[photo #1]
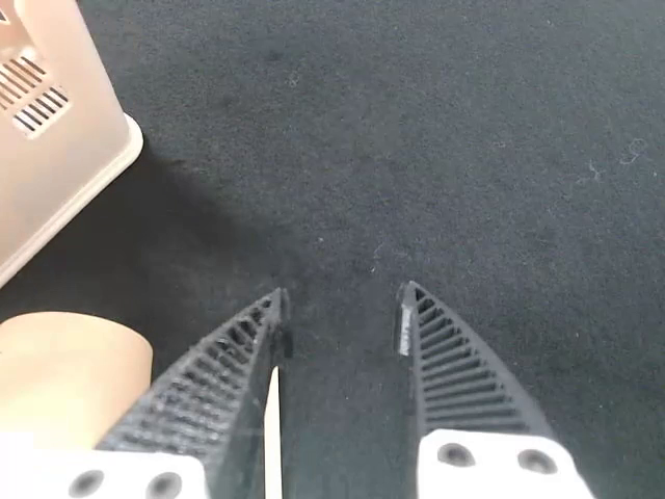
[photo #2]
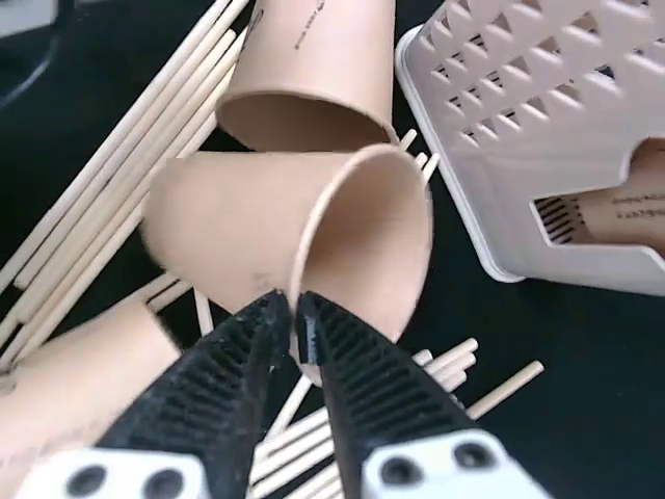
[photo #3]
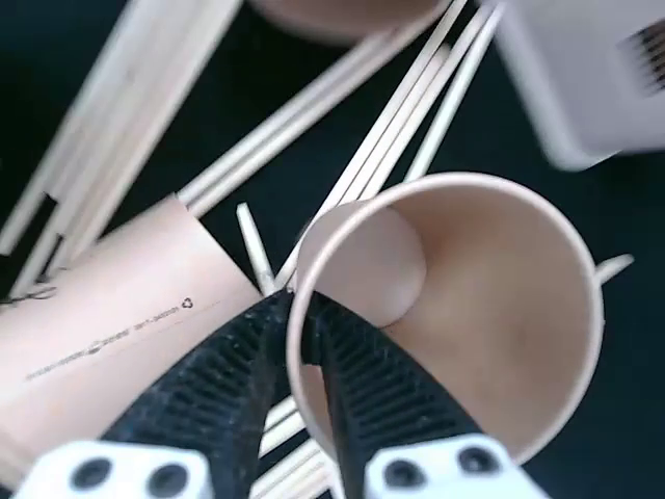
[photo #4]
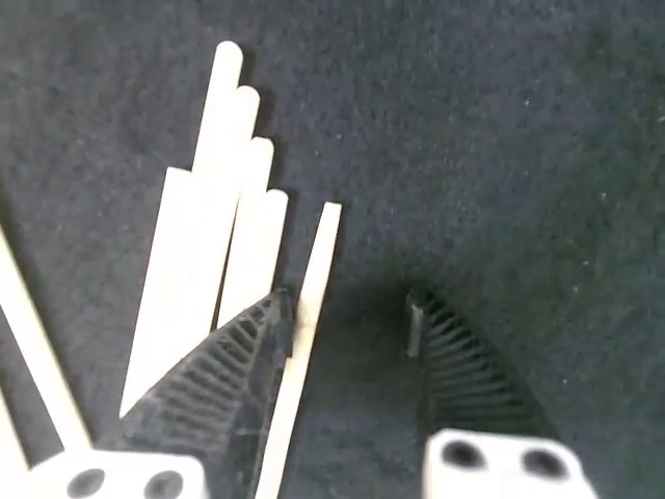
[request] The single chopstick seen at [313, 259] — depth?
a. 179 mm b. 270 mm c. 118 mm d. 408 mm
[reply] c. 118 mm
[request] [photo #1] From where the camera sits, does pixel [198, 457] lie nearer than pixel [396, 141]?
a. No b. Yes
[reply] b. Yes
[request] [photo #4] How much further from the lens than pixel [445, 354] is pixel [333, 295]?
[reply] 21 mm
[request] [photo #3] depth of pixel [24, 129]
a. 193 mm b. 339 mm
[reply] a. 193 mm
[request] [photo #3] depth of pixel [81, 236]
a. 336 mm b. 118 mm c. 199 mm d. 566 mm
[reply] c. 199 mm
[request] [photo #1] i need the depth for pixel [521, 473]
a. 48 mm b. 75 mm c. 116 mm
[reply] b. 75 mm
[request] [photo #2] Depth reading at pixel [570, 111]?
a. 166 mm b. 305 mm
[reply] a. 166 mm
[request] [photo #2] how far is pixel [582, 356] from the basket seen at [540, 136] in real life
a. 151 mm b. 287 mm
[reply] a. 151 mm
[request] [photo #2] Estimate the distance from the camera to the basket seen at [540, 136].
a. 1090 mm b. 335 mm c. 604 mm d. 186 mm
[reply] d. 186 mm
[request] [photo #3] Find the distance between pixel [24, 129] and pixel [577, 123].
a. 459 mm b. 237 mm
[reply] b. 237 mm
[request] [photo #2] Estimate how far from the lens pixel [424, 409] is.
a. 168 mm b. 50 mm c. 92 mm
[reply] c. 92 mm
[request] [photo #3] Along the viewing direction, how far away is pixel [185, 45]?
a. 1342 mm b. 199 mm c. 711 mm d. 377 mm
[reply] b. 199 mm
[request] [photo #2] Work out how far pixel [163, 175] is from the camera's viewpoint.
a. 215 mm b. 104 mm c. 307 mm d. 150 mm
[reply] a. 215 mm
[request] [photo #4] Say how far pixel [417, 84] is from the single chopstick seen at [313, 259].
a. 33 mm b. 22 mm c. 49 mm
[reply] c. 49 mm
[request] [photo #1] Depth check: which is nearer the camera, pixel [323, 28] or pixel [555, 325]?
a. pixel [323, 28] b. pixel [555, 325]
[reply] b. pixel [555, 325]
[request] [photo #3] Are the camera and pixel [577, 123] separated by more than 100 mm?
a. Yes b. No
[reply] a. Yes
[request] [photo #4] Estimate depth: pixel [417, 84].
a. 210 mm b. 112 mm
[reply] b. 112 mm
